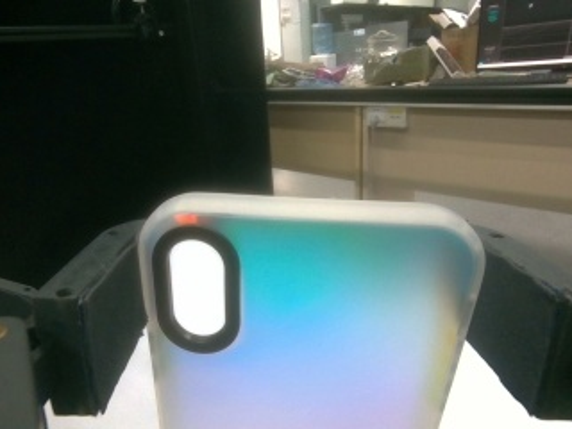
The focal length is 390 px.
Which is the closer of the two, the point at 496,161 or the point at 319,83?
the point at 496,161
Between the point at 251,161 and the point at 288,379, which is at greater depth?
the point at 251,161
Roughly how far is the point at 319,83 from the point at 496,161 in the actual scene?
2.8 feet
